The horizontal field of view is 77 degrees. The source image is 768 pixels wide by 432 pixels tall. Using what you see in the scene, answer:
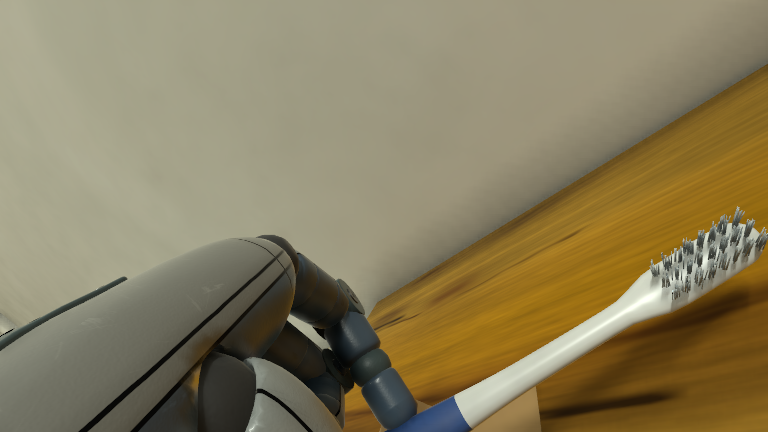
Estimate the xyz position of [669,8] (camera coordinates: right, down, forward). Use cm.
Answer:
(14.2, -10.3, 24.0)

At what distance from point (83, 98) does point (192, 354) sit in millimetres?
545

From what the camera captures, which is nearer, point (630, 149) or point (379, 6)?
point (630, 149)

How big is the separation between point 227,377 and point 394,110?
29.0 centimetres

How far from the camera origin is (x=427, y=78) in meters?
0.321

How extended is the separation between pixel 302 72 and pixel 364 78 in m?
0.053

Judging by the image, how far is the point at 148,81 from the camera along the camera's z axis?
0.449 meters

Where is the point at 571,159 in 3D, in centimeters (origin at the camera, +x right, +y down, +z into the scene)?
(12.0, -3.6, 31.0)

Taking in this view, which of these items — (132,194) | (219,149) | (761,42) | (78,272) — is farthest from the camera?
(78,272)

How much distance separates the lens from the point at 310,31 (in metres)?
0.339

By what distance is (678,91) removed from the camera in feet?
0.851

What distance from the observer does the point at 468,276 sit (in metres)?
0.341

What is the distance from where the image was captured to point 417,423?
0.482 ft

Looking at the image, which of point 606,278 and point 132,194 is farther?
point 132,194

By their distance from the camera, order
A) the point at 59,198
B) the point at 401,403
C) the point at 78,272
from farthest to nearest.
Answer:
1. the point at 78,272
2. the point at 59,198
3. the point at 401,403

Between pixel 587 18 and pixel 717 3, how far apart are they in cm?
5.8

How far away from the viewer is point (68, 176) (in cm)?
63.6

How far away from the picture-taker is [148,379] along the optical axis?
6.6cm

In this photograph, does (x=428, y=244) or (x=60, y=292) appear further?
(x=60, y=292)

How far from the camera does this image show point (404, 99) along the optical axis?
0.338m

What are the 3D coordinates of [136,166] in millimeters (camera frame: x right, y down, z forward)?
(-280, -56, 547)

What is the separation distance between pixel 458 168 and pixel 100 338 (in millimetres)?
305

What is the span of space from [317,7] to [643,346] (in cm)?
28.0
